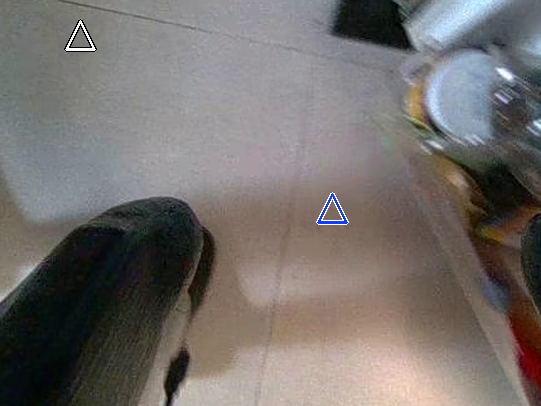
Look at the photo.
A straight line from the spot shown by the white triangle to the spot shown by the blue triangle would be 37.2 cm long.
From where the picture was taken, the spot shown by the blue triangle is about 65.8 cm away.
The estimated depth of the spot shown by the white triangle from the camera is 62.9 cm.
